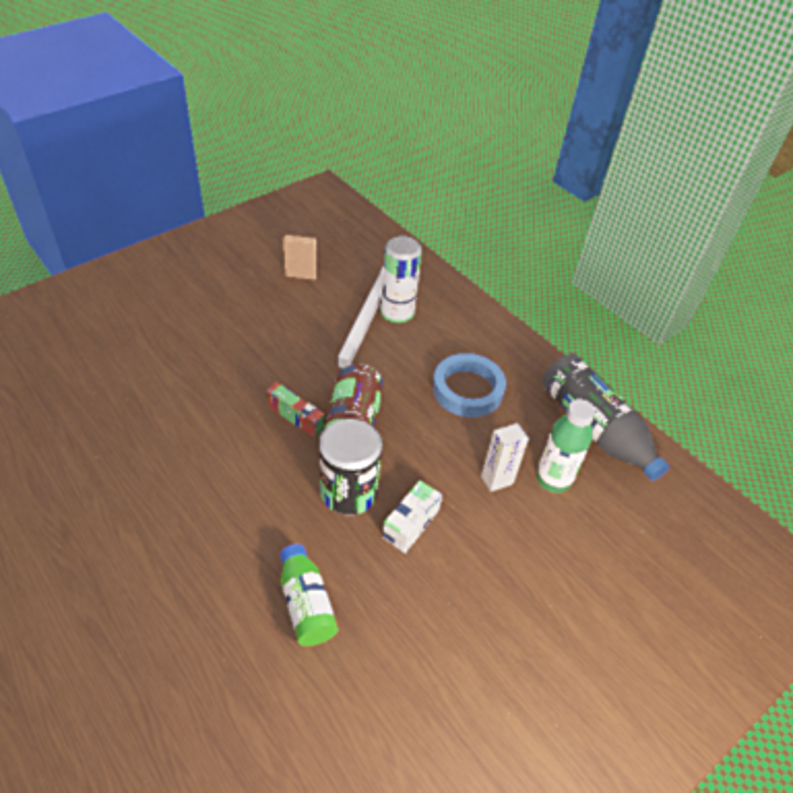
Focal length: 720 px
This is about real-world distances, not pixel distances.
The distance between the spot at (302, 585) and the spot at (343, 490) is 0.126 m.
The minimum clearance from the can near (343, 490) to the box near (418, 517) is 0.038 m.
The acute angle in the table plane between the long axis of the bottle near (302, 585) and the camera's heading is 25 degrees.
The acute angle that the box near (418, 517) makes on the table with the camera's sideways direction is 55 degrees.
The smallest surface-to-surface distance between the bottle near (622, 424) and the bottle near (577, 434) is 0.049 m.
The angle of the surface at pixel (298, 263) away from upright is 0 degrees.
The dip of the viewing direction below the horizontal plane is 49 degrees.
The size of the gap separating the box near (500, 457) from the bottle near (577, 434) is 0.035 m.
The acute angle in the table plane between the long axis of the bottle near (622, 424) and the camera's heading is 35 degrees.
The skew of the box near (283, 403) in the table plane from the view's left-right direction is 37 degrees.
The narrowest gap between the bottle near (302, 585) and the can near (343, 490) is 0.072 m.
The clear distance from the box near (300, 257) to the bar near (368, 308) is 0.104 m.
